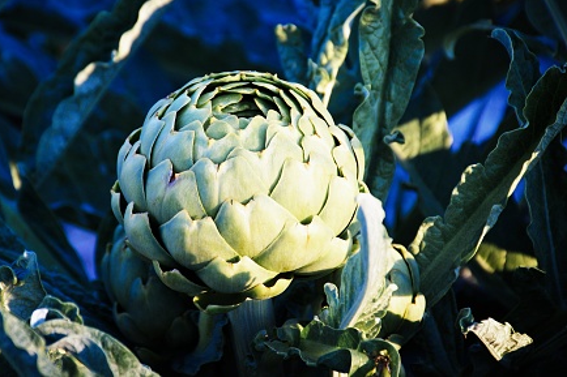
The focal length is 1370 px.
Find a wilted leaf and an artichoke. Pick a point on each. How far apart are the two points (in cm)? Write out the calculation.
Wilted leaf: at (493, 334), depth ~ 59.6 cm
Artichoke: at (238, 187), depth ~ 56.6 cm
Gap in the image plane ~ 12.9 cm
Depth gap = 59.6 - 56.6 = 3.0 cm
Total distance = sqrt(gap in the image plane**2 + depth gap**2) = sqrt(12.9**2 + 3.0**2) = 13.2 cm
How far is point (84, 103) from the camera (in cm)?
73.0
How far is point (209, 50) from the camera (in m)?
0.896
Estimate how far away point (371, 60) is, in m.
0.662
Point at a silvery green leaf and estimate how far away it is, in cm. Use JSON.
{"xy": [101, 59], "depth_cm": 75.5}
